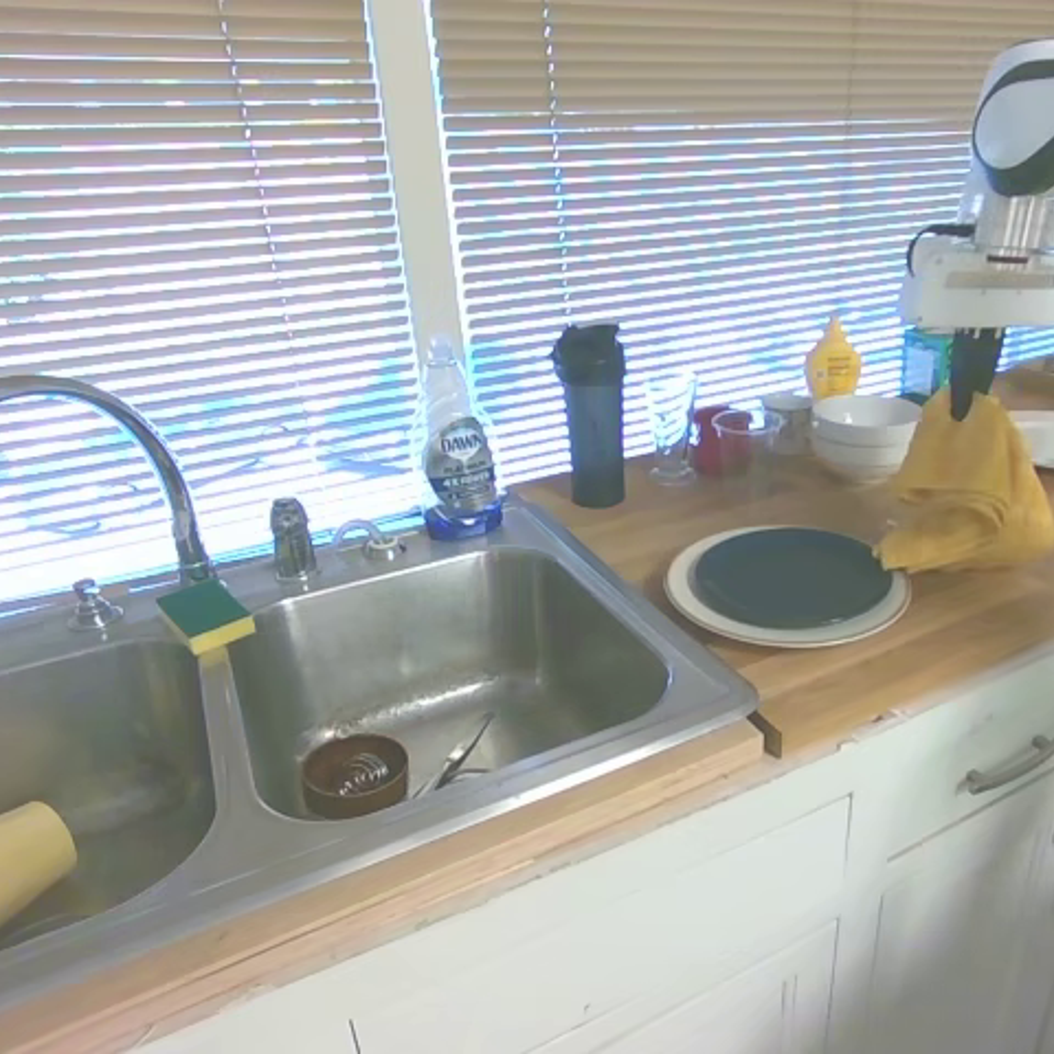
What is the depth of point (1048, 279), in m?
0.888
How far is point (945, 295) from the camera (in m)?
0.851
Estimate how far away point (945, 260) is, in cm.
83.6
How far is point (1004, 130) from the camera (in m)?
0.699
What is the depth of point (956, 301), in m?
0.858
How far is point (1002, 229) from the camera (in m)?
0.825
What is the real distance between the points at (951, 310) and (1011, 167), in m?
0.173
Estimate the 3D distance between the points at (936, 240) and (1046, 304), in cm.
15.0
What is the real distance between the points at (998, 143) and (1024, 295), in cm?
21.6
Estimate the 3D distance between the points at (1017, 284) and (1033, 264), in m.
0.023
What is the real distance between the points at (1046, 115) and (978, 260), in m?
0.183
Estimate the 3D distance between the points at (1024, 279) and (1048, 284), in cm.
3.2
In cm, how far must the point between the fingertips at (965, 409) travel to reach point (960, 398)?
1.8
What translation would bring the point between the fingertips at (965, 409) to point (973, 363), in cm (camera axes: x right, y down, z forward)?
-0.3, -4.3, -3.3
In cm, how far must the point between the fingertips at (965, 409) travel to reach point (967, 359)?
6.2
